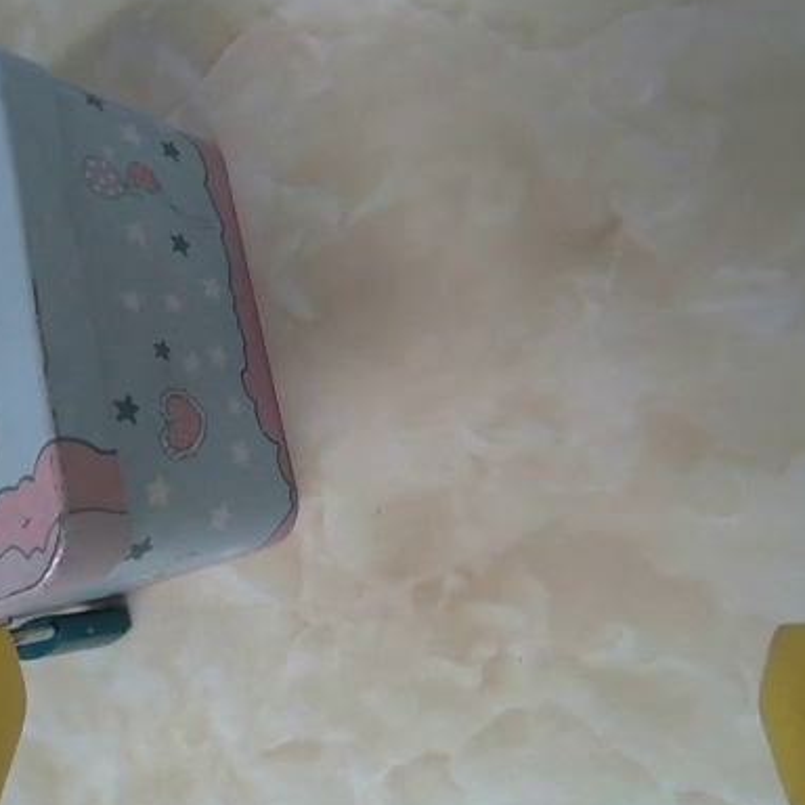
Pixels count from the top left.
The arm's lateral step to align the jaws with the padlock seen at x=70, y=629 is 9.3 cm left.
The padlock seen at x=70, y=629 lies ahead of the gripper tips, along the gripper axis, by 11.2 cm.
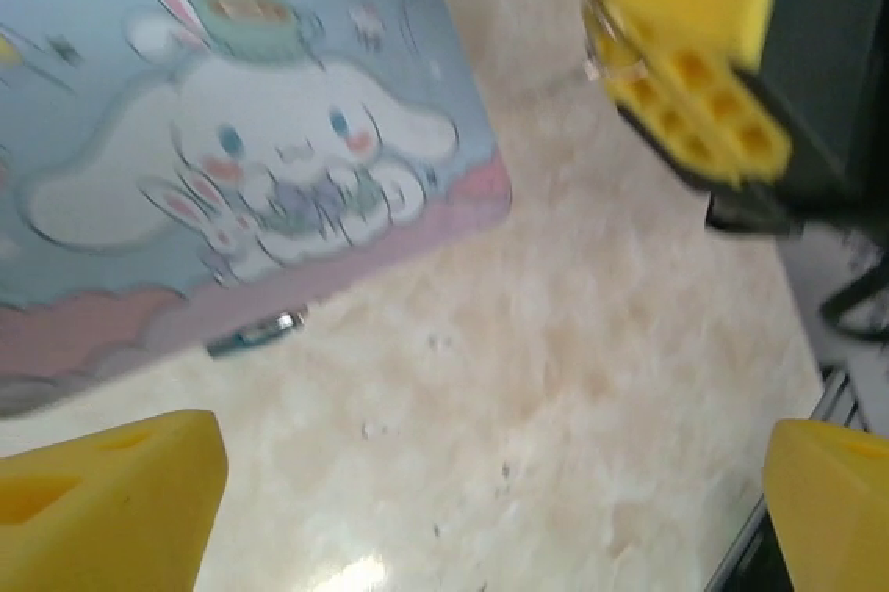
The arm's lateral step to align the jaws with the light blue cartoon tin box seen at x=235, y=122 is 6.9 cm left.
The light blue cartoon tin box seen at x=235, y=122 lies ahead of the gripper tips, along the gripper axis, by 8.8 cm.
